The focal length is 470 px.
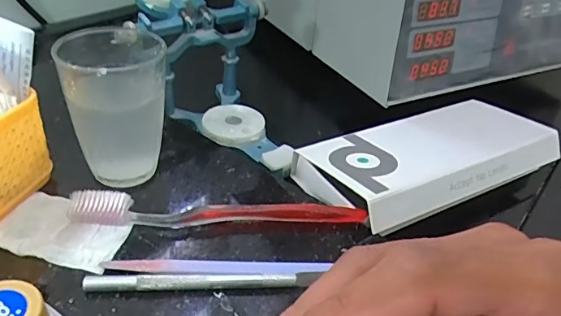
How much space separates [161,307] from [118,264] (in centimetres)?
3.8

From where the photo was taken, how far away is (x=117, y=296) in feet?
0.83

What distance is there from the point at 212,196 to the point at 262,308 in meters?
0.10

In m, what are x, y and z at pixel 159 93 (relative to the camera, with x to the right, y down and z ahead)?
(-0.079, -0.042, 0.305)

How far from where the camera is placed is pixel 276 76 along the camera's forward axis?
0.60 metres

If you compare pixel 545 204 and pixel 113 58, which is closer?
pixel 113 58

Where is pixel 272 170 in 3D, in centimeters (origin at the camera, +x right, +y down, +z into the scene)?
(-0.7, 1.0, 37.5)

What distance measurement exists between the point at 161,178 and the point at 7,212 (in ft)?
0.32

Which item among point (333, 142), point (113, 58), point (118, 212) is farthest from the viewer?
point (333, 142)

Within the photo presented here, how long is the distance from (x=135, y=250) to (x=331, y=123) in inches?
11.33

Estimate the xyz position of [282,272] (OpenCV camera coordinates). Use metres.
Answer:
(0.001, 0.066, 0.272)

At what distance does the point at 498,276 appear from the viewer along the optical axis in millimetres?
127

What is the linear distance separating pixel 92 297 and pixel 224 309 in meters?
0.07

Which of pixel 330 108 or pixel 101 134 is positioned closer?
pixel 101 134

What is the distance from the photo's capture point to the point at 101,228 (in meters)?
0.29

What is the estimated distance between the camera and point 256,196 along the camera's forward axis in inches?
13.03

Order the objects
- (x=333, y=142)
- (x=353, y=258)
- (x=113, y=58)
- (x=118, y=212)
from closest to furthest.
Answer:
(x=353, y=258)
(x=118, y=212)
(x=113, y=58)
(x=333, y=142)

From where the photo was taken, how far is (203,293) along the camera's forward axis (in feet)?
0.86

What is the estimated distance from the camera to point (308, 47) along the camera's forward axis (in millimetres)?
532

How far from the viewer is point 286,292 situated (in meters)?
0.27

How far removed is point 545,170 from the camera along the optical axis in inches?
16.51

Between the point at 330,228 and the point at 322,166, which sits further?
the point at 322,166

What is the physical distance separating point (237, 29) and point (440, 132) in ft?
0.68
